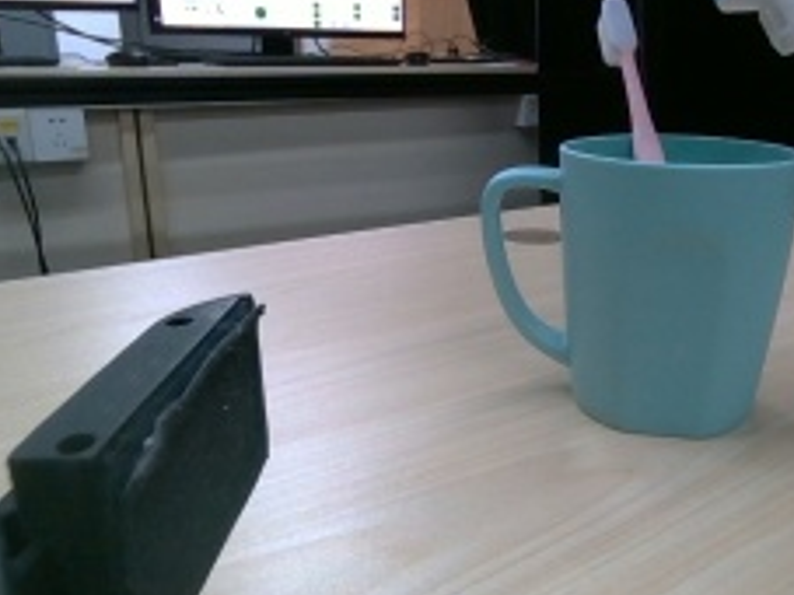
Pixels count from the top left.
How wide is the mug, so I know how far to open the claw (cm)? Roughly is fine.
~11 cm
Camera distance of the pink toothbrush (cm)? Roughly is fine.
~32 cm
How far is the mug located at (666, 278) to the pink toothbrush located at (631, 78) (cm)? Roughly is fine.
~11 cm
